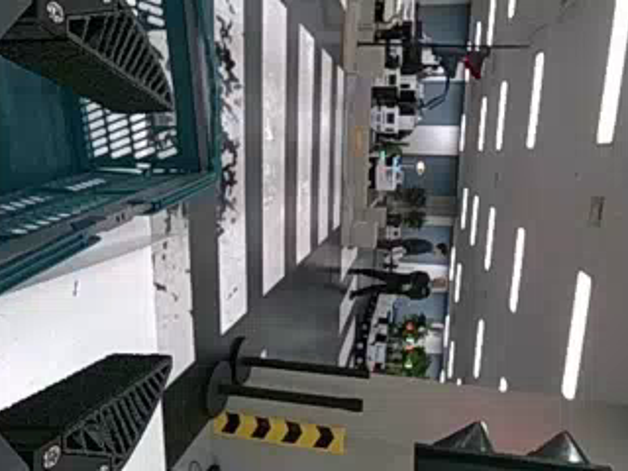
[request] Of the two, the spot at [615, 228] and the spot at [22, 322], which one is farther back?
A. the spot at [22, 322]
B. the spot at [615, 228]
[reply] B
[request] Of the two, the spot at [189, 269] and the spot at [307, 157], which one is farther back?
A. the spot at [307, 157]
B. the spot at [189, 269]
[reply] A
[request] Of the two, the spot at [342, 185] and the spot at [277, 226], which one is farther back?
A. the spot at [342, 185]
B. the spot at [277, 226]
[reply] A
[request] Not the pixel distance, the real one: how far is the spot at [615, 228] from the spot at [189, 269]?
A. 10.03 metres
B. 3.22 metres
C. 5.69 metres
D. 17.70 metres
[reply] B
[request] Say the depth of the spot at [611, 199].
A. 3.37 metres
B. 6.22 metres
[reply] A
